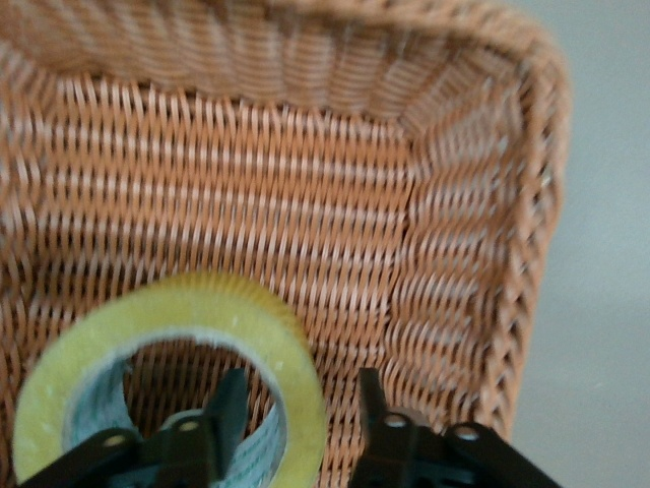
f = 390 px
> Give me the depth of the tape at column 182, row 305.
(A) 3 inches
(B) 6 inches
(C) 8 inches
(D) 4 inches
B
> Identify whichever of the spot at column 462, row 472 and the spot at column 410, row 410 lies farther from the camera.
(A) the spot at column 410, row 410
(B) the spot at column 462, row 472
A
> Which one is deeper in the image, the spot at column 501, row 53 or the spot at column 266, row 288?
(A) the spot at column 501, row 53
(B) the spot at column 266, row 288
B
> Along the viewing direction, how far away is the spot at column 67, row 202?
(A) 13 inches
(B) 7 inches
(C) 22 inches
B
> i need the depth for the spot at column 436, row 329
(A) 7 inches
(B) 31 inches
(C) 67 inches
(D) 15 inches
A
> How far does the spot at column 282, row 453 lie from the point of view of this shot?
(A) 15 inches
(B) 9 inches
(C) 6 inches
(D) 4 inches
C
